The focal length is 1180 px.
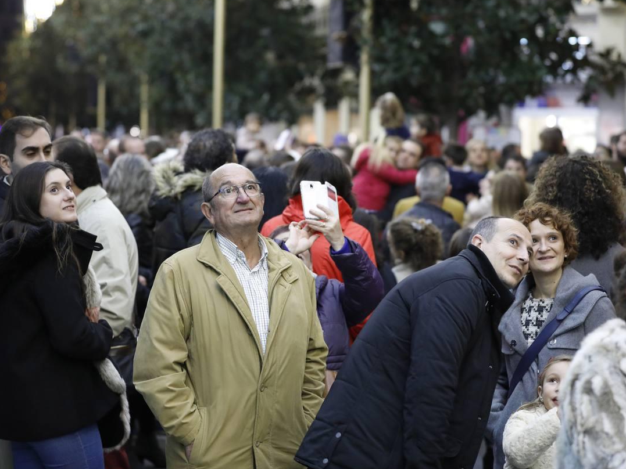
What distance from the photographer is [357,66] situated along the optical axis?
17548mm

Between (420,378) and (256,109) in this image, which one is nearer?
(420,378)

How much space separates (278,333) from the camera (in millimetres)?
5018

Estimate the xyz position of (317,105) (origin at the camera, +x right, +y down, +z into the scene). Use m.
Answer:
(0.21, -5.70, 52.14)

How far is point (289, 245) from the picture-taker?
5671 millimetres

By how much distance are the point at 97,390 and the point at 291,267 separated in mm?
1036

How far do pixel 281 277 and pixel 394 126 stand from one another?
745 centimetres

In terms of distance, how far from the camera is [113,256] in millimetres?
6443

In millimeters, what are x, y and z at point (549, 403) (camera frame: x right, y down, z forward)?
(1037, 741, 5187)

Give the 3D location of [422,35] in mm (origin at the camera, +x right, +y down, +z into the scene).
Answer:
(1500, -2742, 16206)

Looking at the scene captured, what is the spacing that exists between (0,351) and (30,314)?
0.21 meters

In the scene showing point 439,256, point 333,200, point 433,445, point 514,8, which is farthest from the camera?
point 514,8

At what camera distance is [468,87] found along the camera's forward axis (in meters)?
16.4

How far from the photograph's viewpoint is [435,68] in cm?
1637

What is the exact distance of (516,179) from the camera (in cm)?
848

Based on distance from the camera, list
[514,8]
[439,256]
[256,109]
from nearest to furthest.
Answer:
[439,256] < [514,8] < [256,109]

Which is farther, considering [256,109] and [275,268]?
[256,109]

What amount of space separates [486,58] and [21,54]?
5100 centimetres

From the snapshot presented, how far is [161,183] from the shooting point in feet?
25.7

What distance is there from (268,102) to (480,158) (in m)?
14.4

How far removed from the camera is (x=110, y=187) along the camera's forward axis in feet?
29.3

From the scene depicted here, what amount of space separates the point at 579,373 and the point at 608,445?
243 mm

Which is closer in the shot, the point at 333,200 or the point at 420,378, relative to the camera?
the point at 420,378
